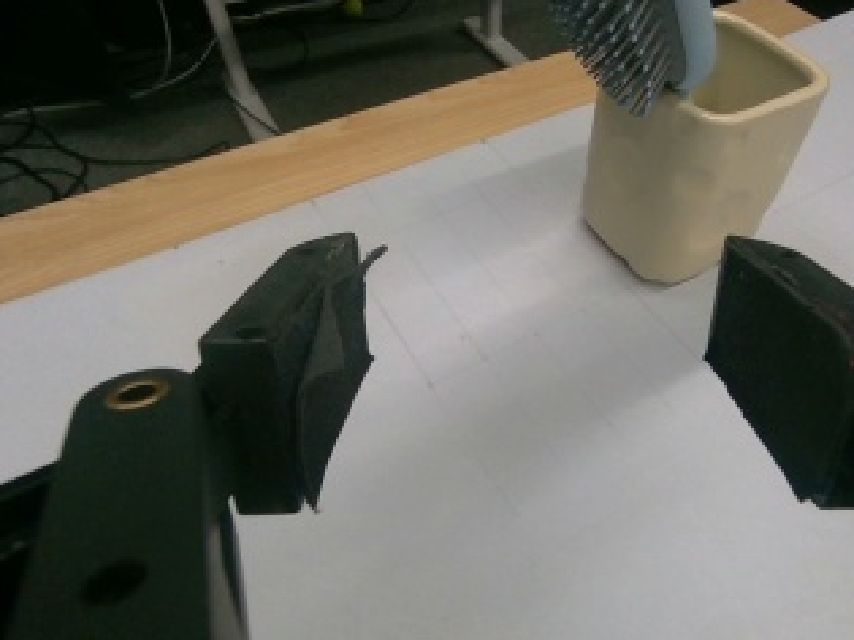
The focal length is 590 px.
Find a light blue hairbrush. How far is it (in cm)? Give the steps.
Pixel: (641, 39)
Opposite edges: (576, 52), (714, 52)
Size in the image = 714 - 576 = 138 px
Physical size ≈ 5.4 cm
Depth = focal length · physical size / size in the image = 590 · 5.4 / 138 = 23.1 cm
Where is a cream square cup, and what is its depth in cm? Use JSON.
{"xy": [698, 155], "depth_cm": 24.8}
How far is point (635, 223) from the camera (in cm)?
29.8
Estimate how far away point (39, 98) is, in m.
1.416
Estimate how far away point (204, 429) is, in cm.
6.8
